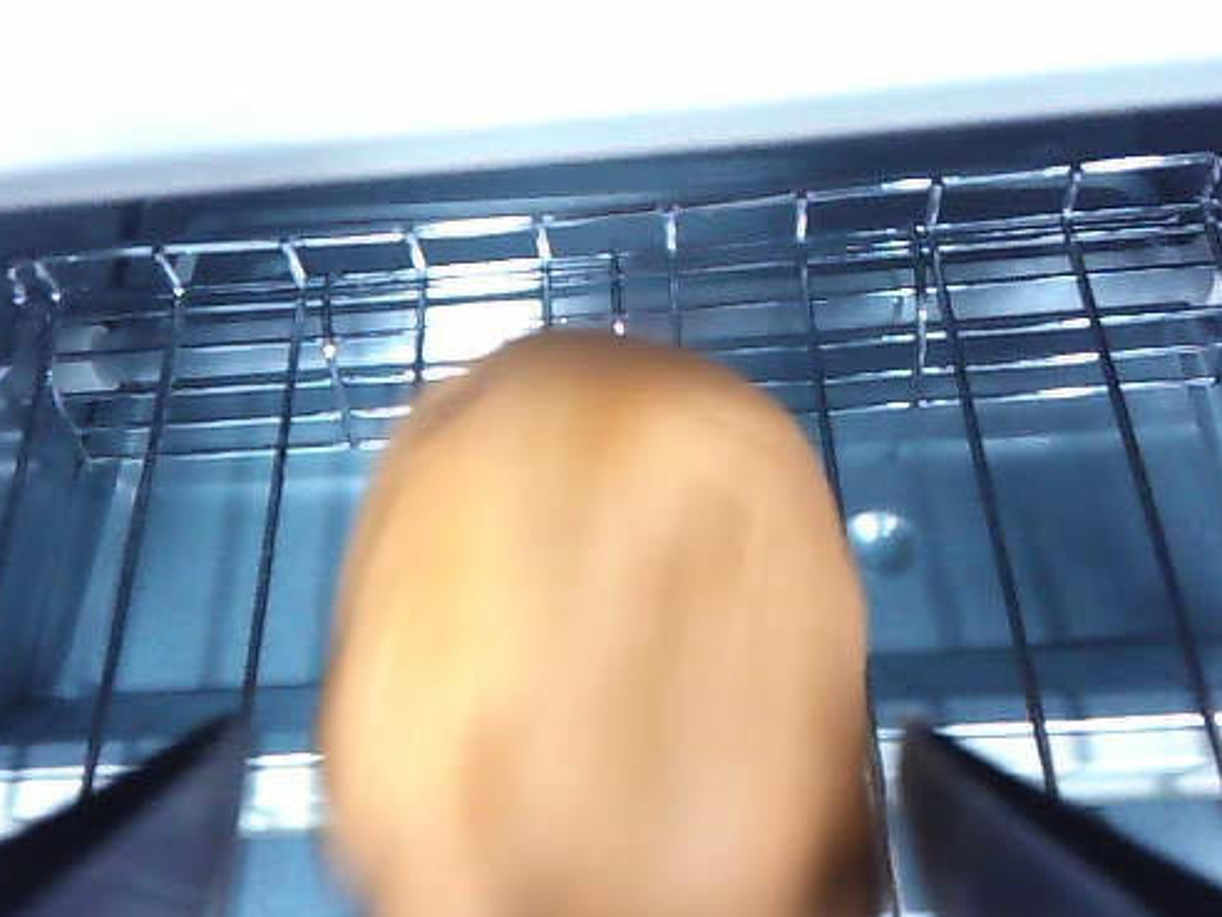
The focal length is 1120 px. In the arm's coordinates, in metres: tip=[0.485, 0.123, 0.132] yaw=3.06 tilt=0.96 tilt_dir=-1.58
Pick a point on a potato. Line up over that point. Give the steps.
Potato: at (607, 704)
Where the gripper would land: (587, 739)
Offset right in the image ≈ 0.007 m
Offset up in the image ≈ -0.020 m, ignoring height (the point only appears above the landing spot because of the viewpoint)
Image right, in the arm's axes = (cos(yaw), sin(yaw)) = (cos(3.06), sin(3.06)) = (-0.997, 0.082)
Image up, in the arm's axes = (-sin(yaw), cos(yaw)) = (-0.082, -0.997)
Move = offset right × image right + offset up × image up = 0.007 × (-0.997, 0.082) + (-0.020) × (-0.082, -0.997) = (-0.005, 0.021) m
Goal = tip + move = (0.485, 0.123) + (-0.005, 0.021) = (0.480, 0.144) m
Length of the move = √((-0.005)² + 0.021²) = 0.022 m
Already lined up (within 0.02 m)? 0.022 ≥ 0.02, so no
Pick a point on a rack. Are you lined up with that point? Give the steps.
Rack: at (1066, 304)
Where the gripper would land: (587, 739)
Offset right in the image ≈ 0.100 m
Offset up in the image ≈ 0.128 m
Image right, in the arm's axes = (cos(yaw), sin(yaw)) = (cos(3.06), sin(3.06)) = (-0.997, 0.082)
Image up, in the arm's axes = (-sin(yaw), cos(yaw)) = (-0.082, -0.997)
Move = offset right × image right + offset up × image up = 0.100 × (-0.997, 0.082) + 0.128 × (-0.082, -0.997) = (-0.110, -0.119) m
Goal = tip + move = (0.485, 0.123) + (-0.110, -0.119) = (0.375, 0.004) m
Length of the move = √((-0.110)² + (-0.119)²) = 0.162 m
Lined up (within 0.02 m)? 0.162 ≥ 0.02, so no
